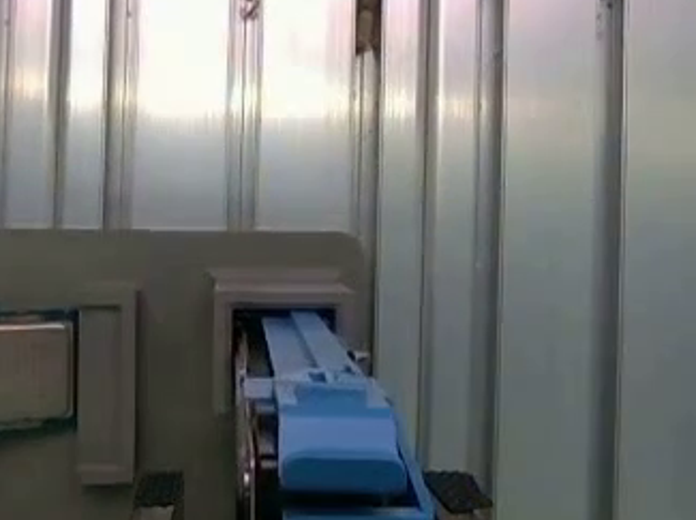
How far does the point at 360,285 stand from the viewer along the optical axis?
27.2 centimetres

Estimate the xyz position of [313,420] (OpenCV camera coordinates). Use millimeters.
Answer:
(-5, 24, 129)

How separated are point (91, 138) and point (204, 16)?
0.178 ft

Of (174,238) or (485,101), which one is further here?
(485,101)

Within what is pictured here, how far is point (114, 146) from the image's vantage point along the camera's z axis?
269mm

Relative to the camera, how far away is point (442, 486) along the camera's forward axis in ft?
0.49

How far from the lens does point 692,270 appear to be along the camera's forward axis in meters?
0.30

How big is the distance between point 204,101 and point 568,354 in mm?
145

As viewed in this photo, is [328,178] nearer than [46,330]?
No

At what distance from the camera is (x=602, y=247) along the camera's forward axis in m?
0.29

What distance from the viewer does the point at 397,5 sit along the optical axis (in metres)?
0.28

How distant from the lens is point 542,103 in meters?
0.29

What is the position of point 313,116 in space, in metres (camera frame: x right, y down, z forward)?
(-0.011, -0.047, 0.275)

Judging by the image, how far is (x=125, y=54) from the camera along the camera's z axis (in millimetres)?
269

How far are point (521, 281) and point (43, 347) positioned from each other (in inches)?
6.04

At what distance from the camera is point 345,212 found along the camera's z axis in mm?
278

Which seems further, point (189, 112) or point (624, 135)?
point (624, 135)

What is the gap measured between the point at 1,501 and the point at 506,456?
162 millimetres

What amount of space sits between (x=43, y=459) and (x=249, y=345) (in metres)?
0.09

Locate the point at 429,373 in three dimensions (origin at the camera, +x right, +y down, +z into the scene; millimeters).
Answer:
(26, 36, 286)

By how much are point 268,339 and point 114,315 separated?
0.07m
